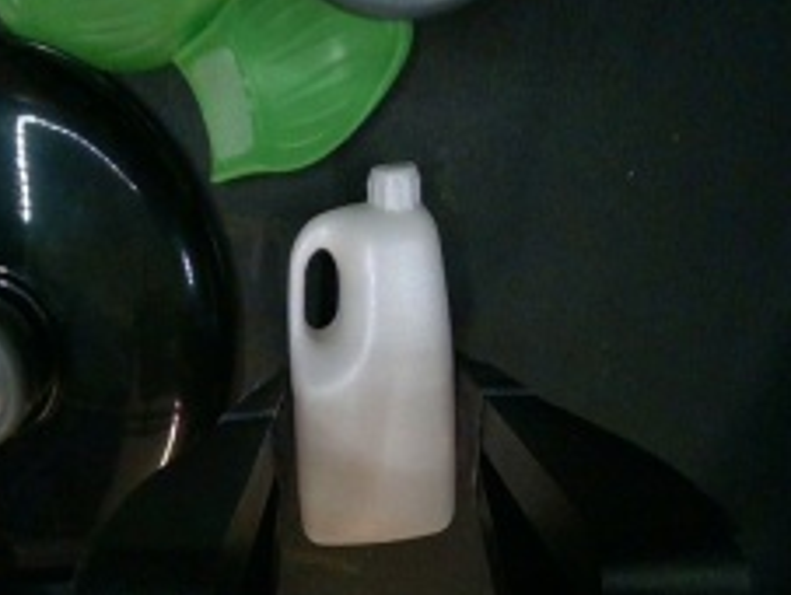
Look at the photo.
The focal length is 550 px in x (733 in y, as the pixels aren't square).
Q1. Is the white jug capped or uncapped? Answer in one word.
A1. Capped

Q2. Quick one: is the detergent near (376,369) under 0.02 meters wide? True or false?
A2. false

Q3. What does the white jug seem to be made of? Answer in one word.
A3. Plastic

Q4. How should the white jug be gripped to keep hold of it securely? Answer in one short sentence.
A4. Grip it gently but firmly across the sides of its body.

